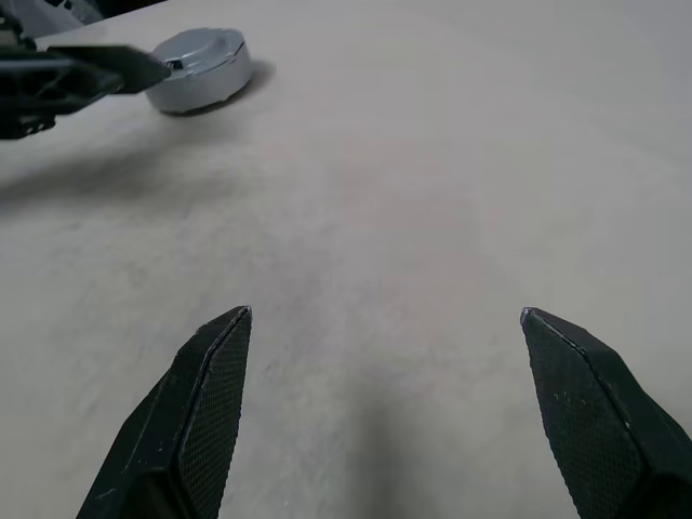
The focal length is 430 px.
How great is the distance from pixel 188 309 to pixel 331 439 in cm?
9.0

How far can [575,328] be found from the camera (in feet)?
0.284

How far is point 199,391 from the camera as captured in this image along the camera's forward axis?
0.232 ft

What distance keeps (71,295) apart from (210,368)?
174mm

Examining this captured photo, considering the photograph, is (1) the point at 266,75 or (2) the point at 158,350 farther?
(1) the point at 266,75

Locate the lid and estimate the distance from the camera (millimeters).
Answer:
(201,53), 317 millimeters

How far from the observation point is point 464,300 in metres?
0.166

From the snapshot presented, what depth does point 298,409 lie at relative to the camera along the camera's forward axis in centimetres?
14.8

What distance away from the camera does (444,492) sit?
0.398 feet

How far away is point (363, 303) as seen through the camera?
174mm

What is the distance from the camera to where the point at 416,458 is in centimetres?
13.0

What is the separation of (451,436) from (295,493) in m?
0.051

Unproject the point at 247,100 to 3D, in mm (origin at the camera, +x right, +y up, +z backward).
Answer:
(-76, 129, -340)

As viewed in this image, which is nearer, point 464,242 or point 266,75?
point 464,242

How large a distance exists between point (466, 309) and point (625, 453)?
0.100 meters

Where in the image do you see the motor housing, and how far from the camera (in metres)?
(205, 85), 0.319 metres

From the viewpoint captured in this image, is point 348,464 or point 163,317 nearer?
point 348,464

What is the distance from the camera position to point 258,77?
36.8 centimetres

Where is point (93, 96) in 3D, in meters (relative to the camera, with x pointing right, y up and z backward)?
(-0.139, 0.091, -0.234)
